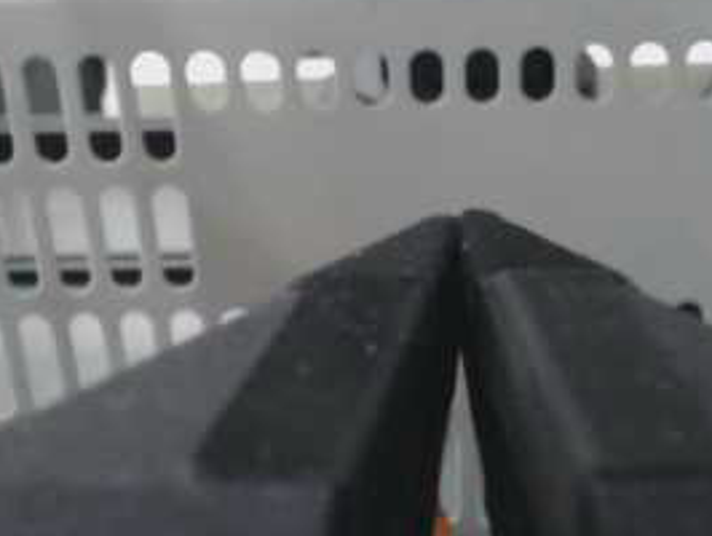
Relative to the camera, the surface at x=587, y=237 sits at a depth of 18 in.
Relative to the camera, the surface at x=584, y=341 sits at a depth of 4 in.
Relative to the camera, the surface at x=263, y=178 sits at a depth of 18 in.
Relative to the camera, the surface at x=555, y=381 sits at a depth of 4 in.
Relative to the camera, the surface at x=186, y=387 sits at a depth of 4 in.
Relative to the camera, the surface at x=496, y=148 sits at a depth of 17 in.
